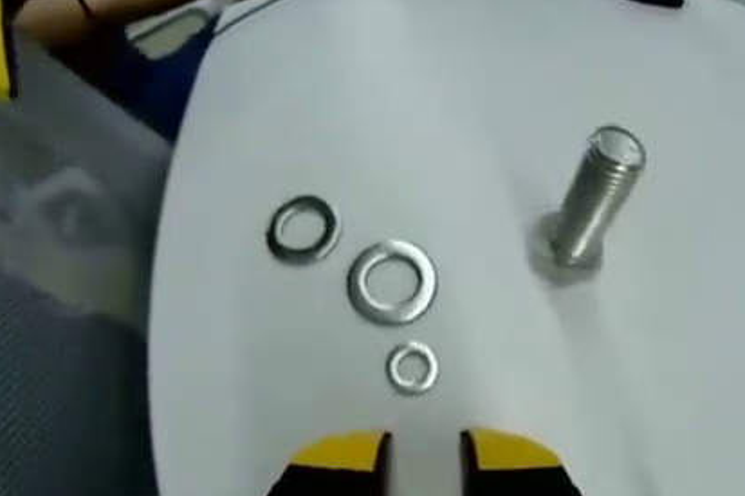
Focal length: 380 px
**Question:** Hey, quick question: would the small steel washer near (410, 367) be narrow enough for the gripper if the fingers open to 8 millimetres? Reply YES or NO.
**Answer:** NO

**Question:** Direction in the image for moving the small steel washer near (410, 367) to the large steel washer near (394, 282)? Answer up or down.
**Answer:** up

